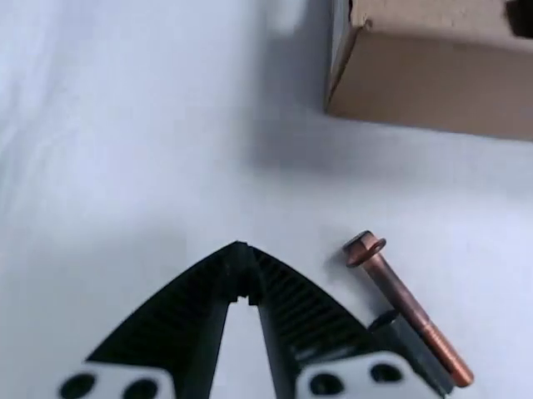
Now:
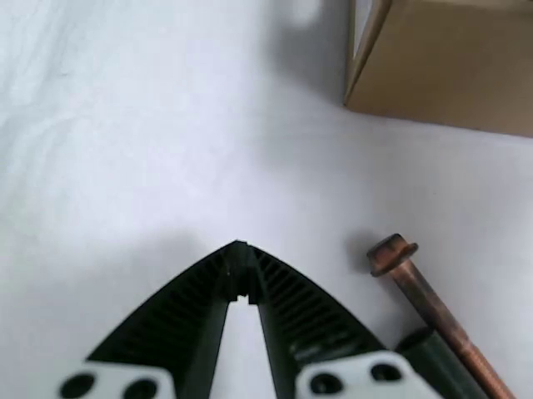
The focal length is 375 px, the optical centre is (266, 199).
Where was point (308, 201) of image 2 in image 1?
[291, 201]
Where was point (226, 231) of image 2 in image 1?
[218, 231]
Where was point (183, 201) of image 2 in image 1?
[179, 205]
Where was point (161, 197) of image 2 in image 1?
[160, 201]
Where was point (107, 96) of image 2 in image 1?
[105, 107]
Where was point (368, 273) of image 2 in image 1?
[343, 264]
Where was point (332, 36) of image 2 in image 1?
[313, 42]
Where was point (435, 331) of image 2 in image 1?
[400, 313]
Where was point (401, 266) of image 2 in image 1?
[372, 258]
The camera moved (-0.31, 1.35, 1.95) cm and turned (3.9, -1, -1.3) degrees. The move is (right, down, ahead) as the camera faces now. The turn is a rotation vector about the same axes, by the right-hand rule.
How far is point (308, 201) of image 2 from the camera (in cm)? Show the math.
In image 1: (291, 201)
Lens distortion: small
Without the rotation = (291, 201) rotated by (-3.9, 1, 1.3) degrees = (297, 227)
Disparity in y = 227 - 201 = 26 px
Pixels from centre = 227 - 199 = 28 px
Depth = (focal length · move down - pixels from centre · move ahead) / disparity = (375 · 1.35 - 28 · 1.95) / 26 = (506.25 - 54.6) / 26 = 451.65 / 26 = 17.4 cm
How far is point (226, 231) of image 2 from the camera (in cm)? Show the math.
In image 1: (218, 231)
Lens distortion: small
Without the rotation = (218, 231) rotated by (-3.9, 1, 1.3) degrees = (223, 256)
Disparity in y = 256 - 231 = 25 px
Pixels from centre = 256 - 199 = 57 px
Depth = (focal length · move down - pixels from centre · move ahead) / disparity = (375 · 1.35 - 57 · 1.95) / 25 = (506.25 - 111.15) / 25 = 395.1 / 25 = 15.8 cm
